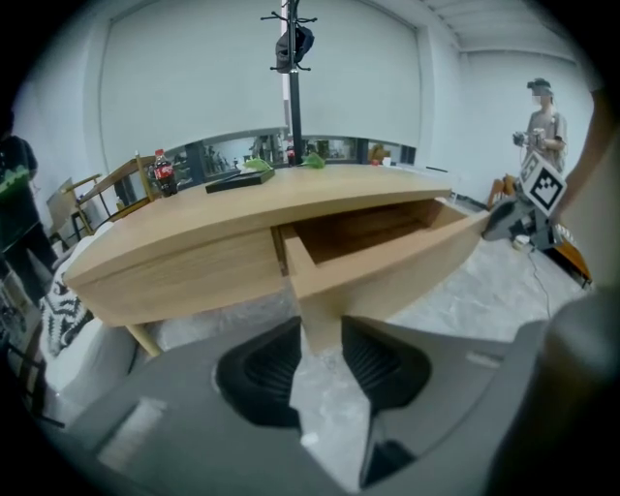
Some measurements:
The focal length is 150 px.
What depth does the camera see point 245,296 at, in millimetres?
Approximately 179 mm
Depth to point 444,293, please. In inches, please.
Approximately 19.5 in
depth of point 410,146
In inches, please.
Approximately 57.4 in
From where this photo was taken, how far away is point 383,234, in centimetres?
Approximately 26.1 cm
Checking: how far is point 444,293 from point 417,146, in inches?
Approximately 76.2 in
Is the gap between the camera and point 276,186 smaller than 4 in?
Nope
